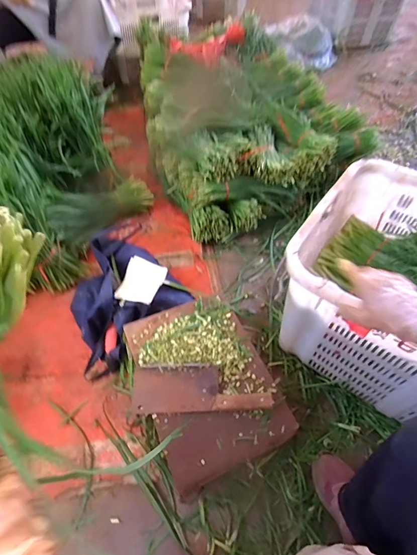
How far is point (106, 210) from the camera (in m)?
1.087
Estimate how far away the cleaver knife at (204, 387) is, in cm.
71.2
